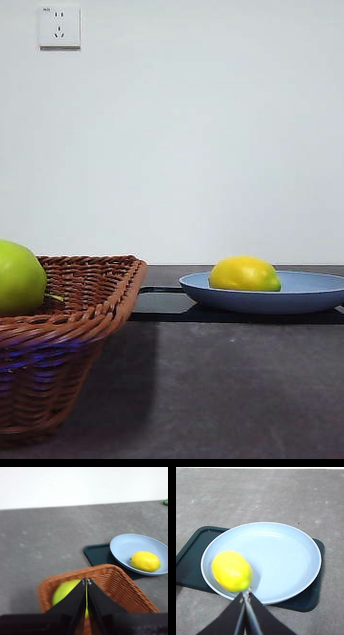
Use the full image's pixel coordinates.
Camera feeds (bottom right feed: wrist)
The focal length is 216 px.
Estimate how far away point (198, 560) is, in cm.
41.2
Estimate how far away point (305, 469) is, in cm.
67.7
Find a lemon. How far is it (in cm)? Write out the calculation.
Position in the image: (231, 571)
Endpoints: (216, 555), (248, 587)
Span in the image = sqrt((248 - 216)^2 + (587 - 555)^2) = 45 px
Real span ≈ 7.0 cm
Distance = focal length * real span / span in the image = 216 * 7.0 / 45 = 33.6 cm
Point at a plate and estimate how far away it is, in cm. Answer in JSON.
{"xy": [280, 556], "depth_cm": 38.7}
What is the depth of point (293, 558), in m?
0.377
